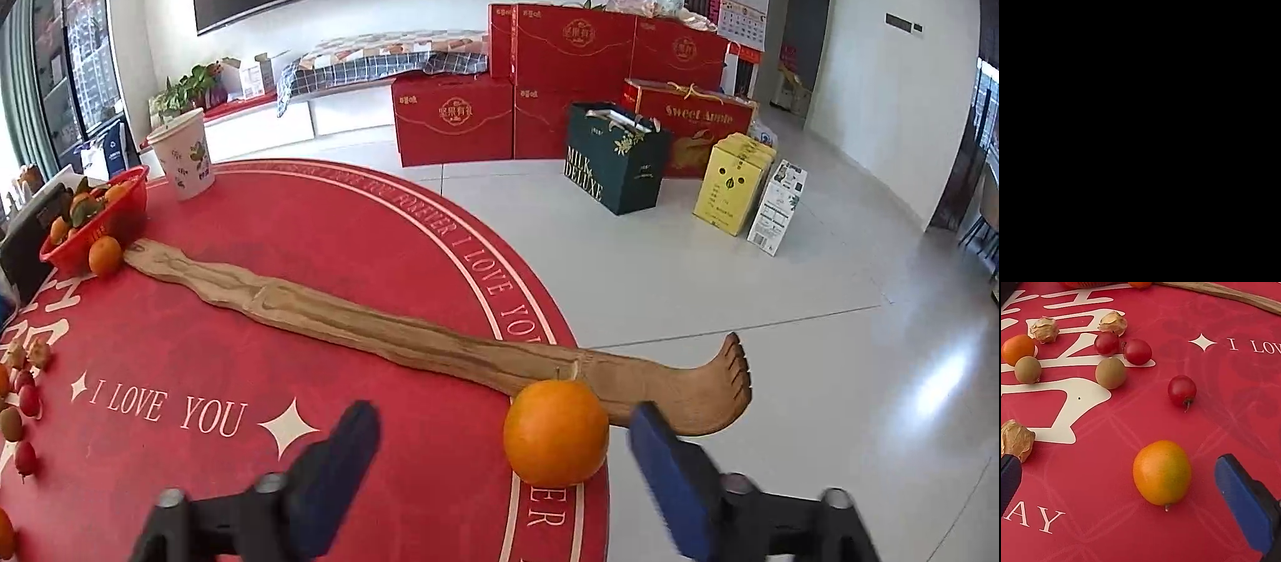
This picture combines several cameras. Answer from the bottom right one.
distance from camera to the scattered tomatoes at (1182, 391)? ~16.1 centimetres.
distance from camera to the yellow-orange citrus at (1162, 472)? ~11.5 centimetres.
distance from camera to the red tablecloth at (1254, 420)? ~15.5 centimetres.
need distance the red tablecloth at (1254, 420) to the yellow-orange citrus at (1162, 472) ~9.3 centimetres.
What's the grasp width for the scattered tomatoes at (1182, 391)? ~2.2 centimetres.
